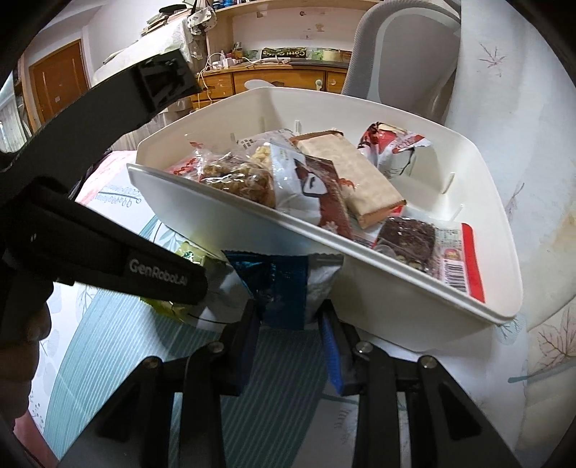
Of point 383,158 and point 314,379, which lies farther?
point 383,158

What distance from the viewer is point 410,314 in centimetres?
9.6

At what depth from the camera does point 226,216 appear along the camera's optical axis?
0.377 ft

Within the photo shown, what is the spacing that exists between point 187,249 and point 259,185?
0.10 m

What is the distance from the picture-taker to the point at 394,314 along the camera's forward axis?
104mm

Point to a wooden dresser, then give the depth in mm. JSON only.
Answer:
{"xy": [273, 79], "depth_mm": 855}

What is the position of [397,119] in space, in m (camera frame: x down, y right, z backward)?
(-0.178, 0.151, -0.242)

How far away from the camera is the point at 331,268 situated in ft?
0.28

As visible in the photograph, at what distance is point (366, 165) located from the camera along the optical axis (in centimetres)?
19.0

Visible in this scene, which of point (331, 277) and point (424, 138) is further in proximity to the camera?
point (424, 138)

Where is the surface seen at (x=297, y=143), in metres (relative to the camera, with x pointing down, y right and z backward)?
(-0.109, 0.009, -0.214)

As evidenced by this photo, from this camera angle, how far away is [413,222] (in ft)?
0.46

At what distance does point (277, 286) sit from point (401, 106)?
0.57 metres

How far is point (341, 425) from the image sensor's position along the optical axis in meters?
0.11

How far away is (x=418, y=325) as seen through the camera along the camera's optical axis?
0.10m

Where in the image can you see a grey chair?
[403,46]

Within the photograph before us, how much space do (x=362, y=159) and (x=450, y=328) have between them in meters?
0.17

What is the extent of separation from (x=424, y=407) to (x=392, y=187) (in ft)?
0.59

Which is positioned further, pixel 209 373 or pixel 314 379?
pixel 314 379
